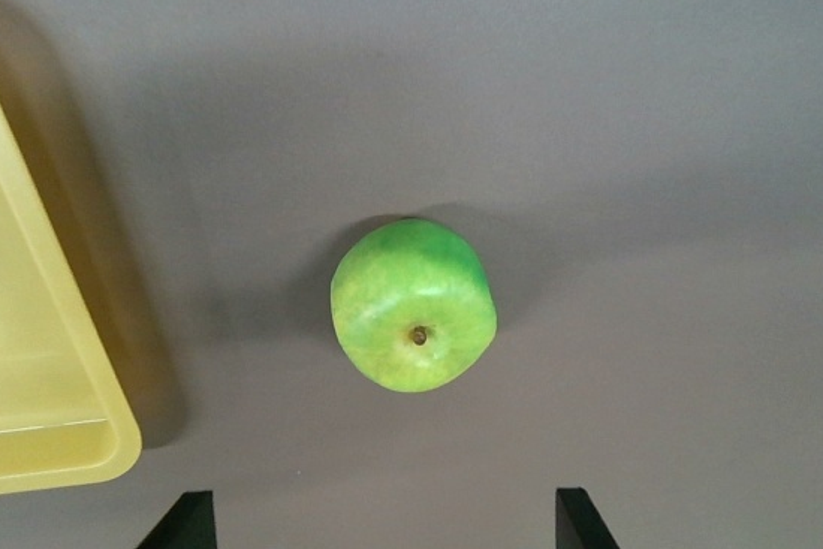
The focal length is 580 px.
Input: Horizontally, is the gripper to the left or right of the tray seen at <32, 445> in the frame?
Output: Right.
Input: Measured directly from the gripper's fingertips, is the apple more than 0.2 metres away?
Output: No.
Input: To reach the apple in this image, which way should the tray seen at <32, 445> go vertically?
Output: Up.
